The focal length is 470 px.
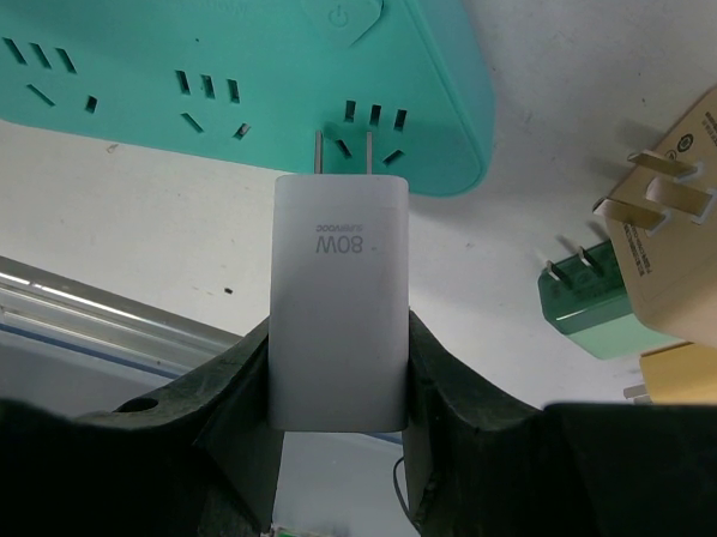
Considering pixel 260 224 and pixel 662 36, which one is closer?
pixel 662 36

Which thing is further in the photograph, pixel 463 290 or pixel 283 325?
pixel 463 290

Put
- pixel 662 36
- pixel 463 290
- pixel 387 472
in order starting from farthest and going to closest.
pixel 387 472 > pixel 463 290 > pixel 662 36

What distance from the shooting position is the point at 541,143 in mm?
155

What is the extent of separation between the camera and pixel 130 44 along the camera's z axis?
10.4cm

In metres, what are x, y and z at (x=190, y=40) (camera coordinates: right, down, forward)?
(-0.036, -0.049, 0.100)

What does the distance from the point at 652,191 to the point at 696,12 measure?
0.048 metres

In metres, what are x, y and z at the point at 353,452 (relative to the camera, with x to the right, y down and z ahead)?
(-0.005, 0.157, 0.406)

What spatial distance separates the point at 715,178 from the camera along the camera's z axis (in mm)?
122

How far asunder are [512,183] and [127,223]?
0.166 metres

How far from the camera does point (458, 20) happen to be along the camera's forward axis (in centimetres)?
11.2

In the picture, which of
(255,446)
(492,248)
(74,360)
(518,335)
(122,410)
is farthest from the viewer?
(74,360)

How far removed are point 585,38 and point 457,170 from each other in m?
0.051

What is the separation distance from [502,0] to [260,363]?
0.365ft

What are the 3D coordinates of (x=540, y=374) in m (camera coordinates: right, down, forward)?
(0.106, 0.062, 0.273)

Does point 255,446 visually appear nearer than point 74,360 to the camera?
Yes

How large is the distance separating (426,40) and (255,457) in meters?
0.092

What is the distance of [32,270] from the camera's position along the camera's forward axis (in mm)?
255

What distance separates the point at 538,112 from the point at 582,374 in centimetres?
17.8

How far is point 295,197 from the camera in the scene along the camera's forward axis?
106mm

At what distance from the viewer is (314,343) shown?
0.337 feet

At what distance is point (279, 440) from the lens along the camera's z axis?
0.401ft

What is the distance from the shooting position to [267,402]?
105 millimetres
